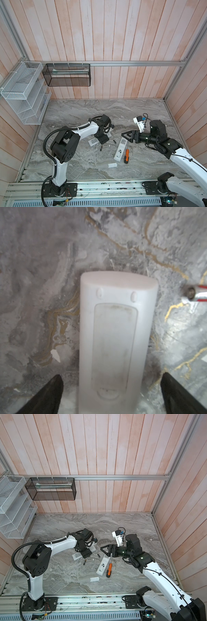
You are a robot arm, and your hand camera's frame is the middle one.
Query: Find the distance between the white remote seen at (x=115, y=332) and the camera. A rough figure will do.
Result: 7 centimeters
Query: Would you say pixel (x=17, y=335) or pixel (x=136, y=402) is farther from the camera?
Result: pixel (x=17, y=335)
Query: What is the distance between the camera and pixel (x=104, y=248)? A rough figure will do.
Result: 8 centimeters
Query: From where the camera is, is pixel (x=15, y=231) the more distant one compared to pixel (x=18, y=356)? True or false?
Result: false
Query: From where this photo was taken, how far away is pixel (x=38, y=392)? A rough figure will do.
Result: 8 centimeters
